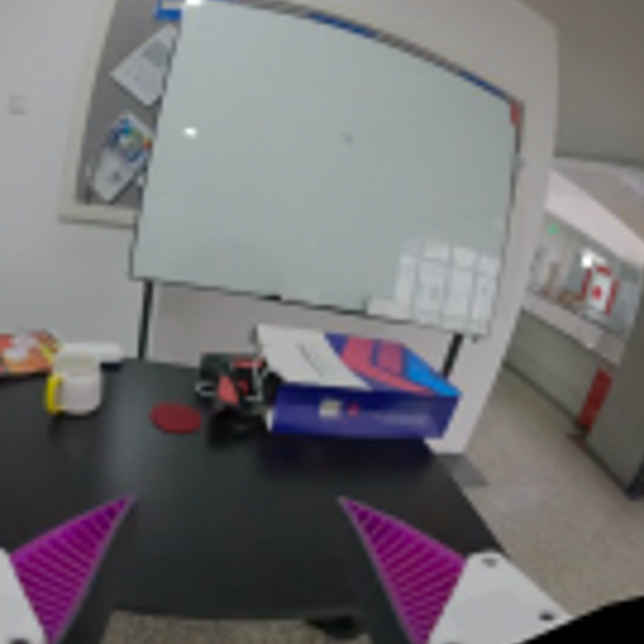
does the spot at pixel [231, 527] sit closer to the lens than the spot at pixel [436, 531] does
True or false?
True
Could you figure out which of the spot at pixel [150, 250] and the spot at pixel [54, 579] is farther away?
spot at pixel [150, 250]
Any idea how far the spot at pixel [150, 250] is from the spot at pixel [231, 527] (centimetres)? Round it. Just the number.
81
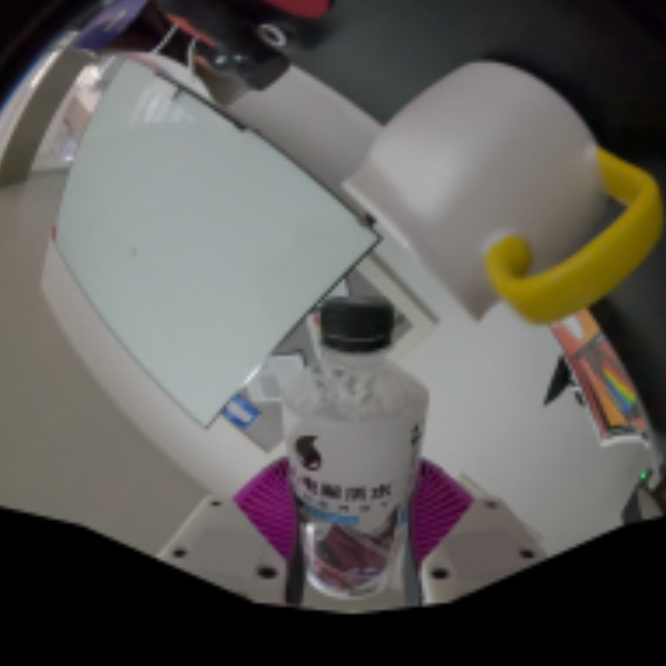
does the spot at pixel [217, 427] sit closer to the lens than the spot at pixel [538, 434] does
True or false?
False
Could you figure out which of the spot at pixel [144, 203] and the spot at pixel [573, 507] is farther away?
spot at pixel [573, 507]
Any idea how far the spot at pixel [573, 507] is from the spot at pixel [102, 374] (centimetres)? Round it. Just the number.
333
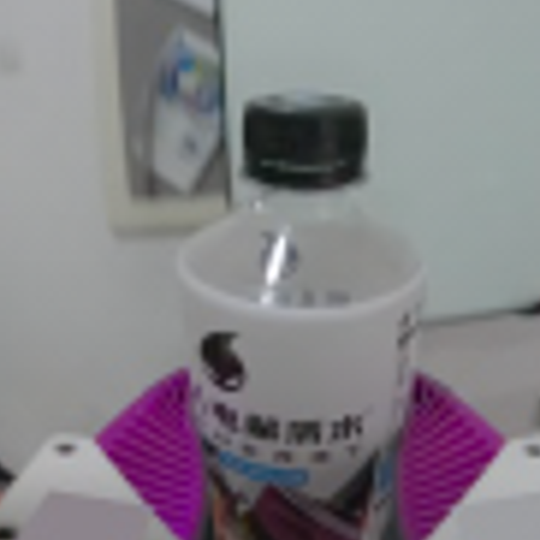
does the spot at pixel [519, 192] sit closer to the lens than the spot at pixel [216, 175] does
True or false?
True
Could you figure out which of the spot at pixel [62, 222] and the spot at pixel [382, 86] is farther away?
spot at pixel [62, 222]
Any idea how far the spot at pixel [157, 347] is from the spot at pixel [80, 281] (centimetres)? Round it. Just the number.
24
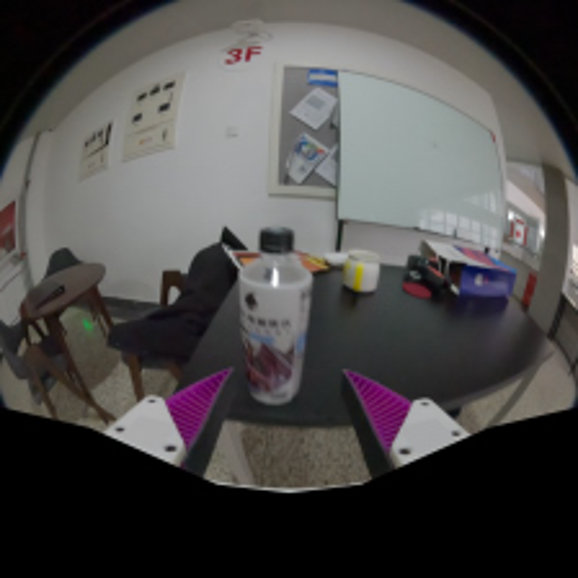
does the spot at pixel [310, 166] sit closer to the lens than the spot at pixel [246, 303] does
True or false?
False
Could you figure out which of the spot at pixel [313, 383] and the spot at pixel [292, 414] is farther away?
spot at pixel [313, 383]
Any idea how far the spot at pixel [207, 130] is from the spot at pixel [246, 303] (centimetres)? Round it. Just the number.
155
